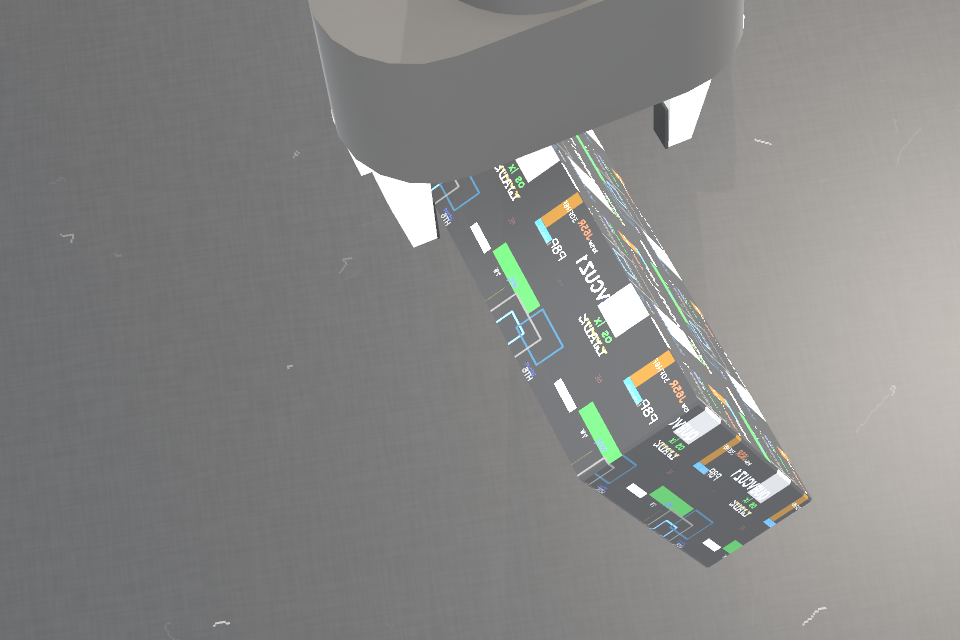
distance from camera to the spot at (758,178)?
812 millimetres
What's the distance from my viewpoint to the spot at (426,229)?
588 millimetres
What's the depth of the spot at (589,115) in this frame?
539 millimetres
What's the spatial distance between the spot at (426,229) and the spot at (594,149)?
85 millimetres
